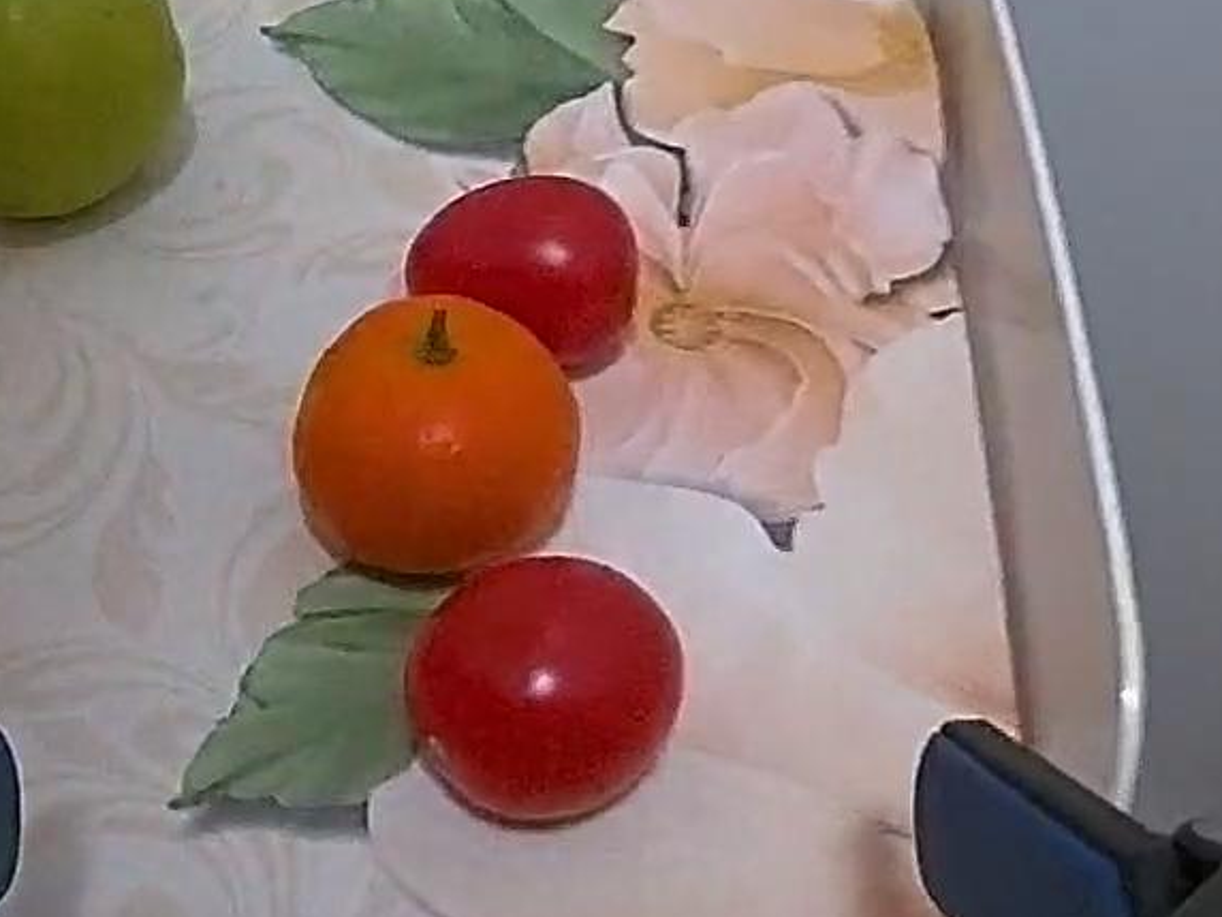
If the glossy red fruit at (545, 674)'s image x-coordinate (increasing rightward) were mistakenly reported using the green fruit at (24, 48)'s, would the value be too large or too small?
Answer: too small
If you're looking at the green fruit at (24, 48) in the image and want to look at the glossy red fruit at (545, 674) next, which way do you shift your gaze, right or left?
Answer: right
